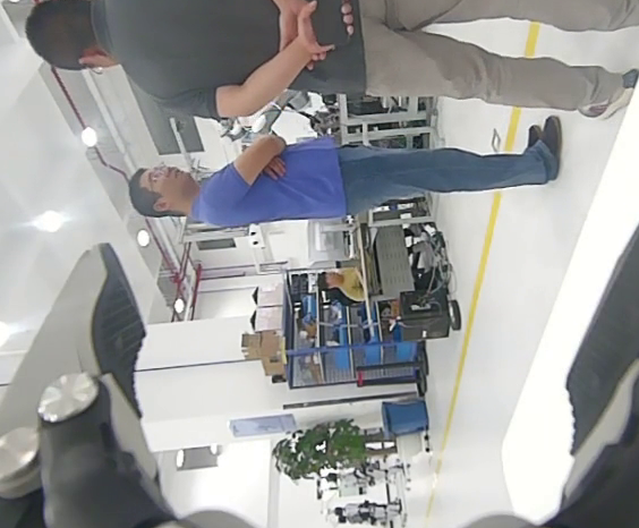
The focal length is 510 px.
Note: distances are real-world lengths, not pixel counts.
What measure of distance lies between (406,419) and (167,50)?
547.9 centimetres

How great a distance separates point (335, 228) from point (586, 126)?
335.6cm

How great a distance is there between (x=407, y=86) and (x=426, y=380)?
500.7 cm

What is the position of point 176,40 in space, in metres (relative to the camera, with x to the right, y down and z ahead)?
(-0.353, -0.565, 1.233)

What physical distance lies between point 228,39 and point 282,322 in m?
4.76

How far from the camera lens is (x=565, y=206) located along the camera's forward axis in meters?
1.95

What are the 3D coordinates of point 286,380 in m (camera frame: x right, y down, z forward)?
(-0.346, 1.271, 5.959)

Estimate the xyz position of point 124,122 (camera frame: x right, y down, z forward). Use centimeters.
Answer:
(-214.5, -160.4, 564.0)

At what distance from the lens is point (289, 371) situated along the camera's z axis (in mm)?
5925

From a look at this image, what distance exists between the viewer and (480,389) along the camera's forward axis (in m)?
3.60

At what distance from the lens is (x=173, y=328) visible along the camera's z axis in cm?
641.1

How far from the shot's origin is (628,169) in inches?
16.36

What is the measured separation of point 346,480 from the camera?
6707mm

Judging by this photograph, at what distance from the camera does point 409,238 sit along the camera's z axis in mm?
4729

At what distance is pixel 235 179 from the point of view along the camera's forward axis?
1638 mm

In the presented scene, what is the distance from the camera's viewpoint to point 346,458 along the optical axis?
618.5cm

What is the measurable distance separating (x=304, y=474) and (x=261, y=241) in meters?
2.78
